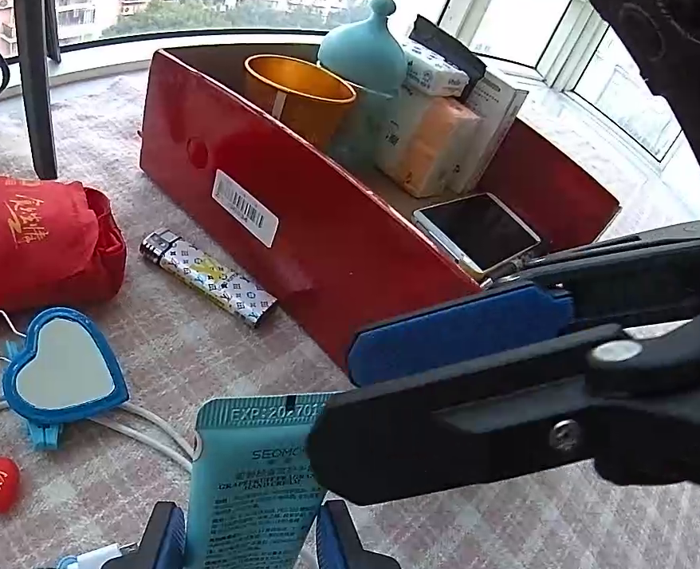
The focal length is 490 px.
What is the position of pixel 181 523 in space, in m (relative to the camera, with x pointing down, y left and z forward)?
(0.057, 0.040, 0.103)

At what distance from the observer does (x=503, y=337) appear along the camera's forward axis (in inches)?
4.56

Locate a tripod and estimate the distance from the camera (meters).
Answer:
[37, 46], 0.240 meters

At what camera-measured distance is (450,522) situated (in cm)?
21.3

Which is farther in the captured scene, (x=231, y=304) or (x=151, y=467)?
(x=231, y=304)

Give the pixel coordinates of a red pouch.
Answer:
(5, 246)

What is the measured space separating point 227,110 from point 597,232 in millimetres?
342

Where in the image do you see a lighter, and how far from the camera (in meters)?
(208, 282), 0.247 meters

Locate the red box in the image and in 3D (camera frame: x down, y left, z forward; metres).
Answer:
(300, 222), at (-0.030, 0.023, 0.233)

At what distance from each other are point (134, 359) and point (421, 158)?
0.910 ft

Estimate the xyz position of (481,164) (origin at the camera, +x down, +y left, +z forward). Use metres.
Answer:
(-0.115, -0.126, 0.444)

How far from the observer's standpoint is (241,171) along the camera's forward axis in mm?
247

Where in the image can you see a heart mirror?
[64,365]

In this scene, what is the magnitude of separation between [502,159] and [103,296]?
1.245 feet

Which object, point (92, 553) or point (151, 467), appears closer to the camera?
point (92, 553)

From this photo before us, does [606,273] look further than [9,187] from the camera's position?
No

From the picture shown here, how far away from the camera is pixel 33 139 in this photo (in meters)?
0.262

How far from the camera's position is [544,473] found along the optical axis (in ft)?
0.847

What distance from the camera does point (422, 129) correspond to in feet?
1.245

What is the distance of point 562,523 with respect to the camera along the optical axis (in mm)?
239

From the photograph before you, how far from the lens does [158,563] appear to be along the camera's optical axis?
8.1 cm

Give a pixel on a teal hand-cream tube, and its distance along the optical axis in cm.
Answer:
(248, 525), 10.0 cm

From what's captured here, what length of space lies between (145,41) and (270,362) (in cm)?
41.1
